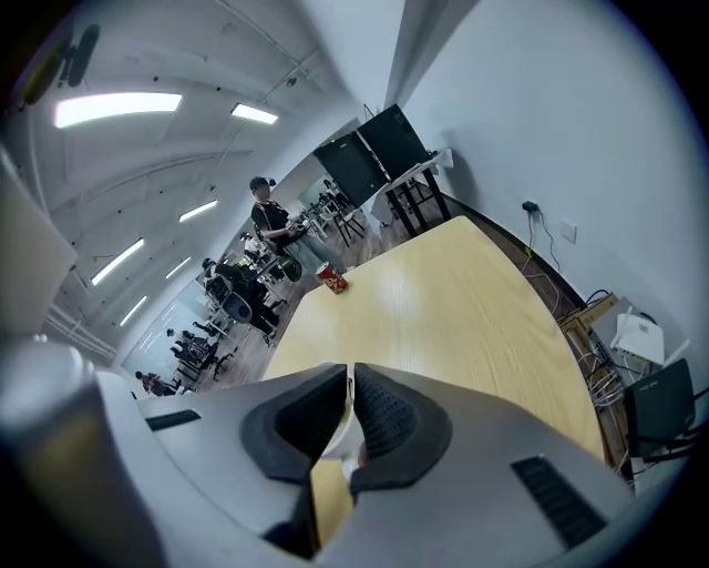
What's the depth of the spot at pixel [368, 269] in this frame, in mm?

472mm

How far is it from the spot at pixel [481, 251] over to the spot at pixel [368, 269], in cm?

28.7cm

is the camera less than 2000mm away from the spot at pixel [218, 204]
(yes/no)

no

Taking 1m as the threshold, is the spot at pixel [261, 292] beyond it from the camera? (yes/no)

yes

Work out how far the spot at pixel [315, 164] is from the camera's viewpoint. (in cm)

439.6cm

